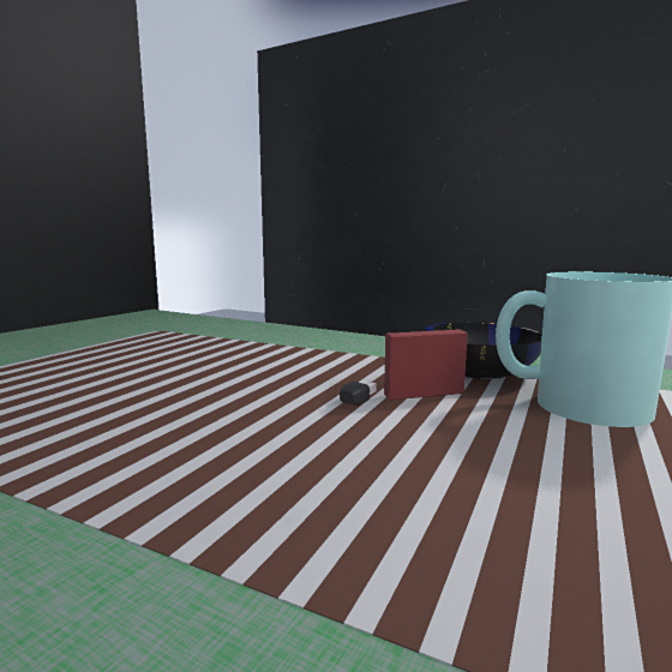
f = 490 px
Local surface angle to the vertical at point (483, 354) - 11°
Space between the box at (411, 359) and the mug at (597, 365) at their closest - 0.021 m
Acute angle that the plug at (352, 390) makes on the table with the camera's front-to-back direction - 35°
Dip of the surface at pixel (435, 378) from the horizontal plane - 90°
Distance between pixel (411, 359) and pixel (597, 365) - 0.125 m
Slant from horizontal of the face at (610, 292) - 89°
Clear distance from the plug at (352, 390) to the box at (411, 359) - 0.006 m
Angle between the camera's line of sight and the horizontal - 12°
